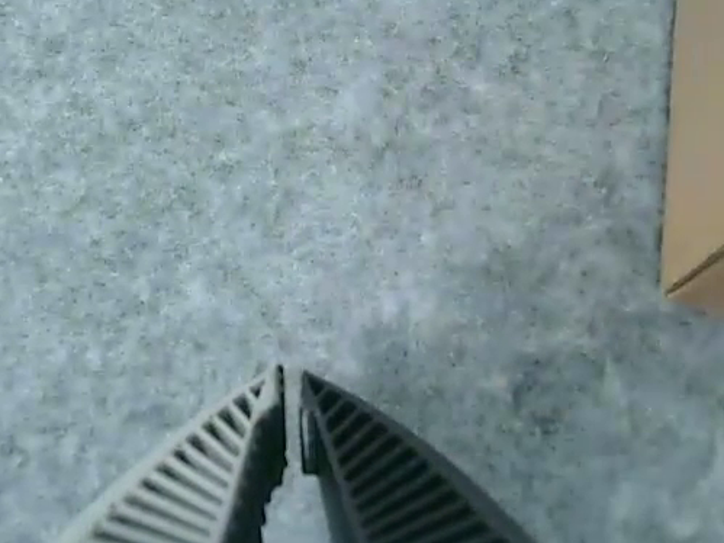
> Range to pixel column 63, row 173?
around 18.7 cm
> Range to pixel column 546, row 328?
around 16.7 cm
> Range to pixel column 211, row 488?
around 9.2 cm
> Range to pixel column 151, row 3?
around 20.9 cm
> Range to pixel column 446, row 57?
around 19.9 cm
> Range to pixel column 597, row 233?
around 17.7 cm
